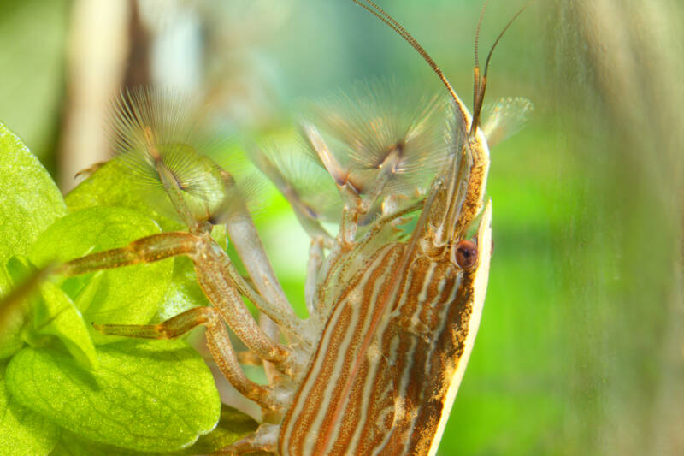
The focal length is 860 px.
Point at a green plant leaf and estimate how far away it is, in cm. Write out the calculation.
Location: (122, 393)
Endpoints: (8, 381), (220, 404)
Size in pixels = √((220 − 8)² + (404 − 381)²) = 213 px
Actual size ≈ 1.6 cm
Depth = focal length × actual size / size in pixels = 860 × 1.6 / 213 = 6.5 cm
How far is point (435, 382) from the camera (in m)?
0.074
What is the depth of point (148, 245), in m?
0.067
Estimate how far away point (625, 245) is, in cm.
7.6
